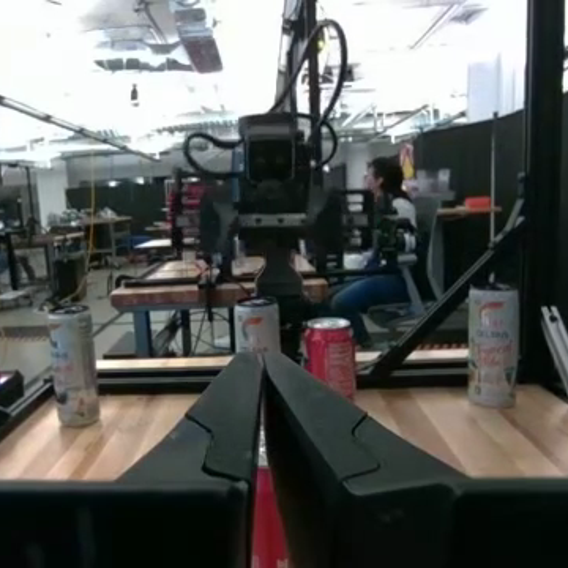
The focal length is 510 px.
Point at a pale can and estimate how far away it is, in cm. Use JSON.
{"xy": [494, 298], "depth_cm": 63.2}
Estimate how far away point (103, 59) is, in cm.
489.9
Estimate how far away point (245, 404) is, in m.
0.078
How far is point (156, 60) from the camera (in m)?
4.885
